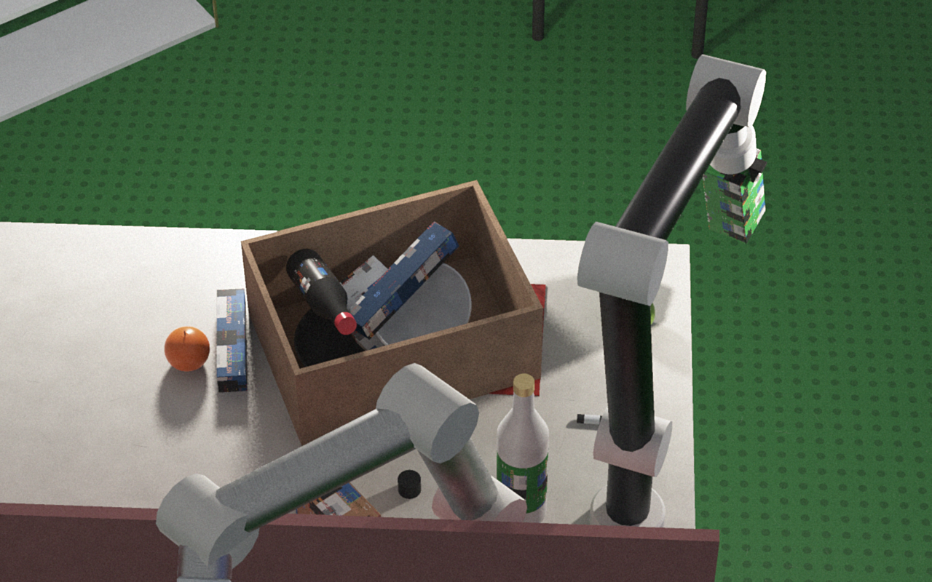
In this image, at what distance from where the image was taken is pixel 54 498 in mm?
3522

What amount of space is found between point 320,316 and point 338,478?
2.128 ft

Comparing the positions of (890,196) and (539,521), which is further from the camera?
(890,196)

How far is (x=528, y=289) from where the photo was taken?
140.96 inches

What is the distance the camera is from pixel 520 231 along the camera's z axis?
503.2 cm

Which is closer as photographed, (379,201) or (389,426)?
(389,426)

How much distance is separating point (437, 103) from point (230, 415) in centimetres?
182.2

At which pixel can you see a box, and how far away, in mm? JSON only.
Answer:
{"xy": [403, 279], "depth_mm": 3578}

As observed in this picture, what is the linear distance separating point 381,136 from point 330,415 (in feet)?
5.80

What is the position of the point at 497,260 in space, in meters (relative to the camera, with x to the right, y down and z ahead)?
(0.051, -0.049, 3.710)

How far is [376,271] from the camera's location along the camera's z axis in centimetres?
371.5

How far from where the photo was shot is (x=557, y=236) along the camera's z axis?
502.2 cm

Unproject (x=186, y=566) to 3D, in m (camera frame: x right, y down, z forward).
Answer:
(-0.361, 0.355, 2.962)

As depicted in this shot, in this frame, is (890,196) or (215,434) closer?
(215,434)

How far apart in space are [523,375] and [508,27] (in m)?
2.33

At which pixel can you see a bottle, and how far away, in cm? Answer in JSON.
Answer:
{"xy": [320, 289], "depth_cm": 356.9}

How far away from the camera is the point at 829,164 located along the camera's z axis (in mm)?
5169

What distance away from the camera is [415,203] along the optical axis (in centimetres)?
372.0

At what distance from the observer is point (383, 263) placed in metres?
3.80
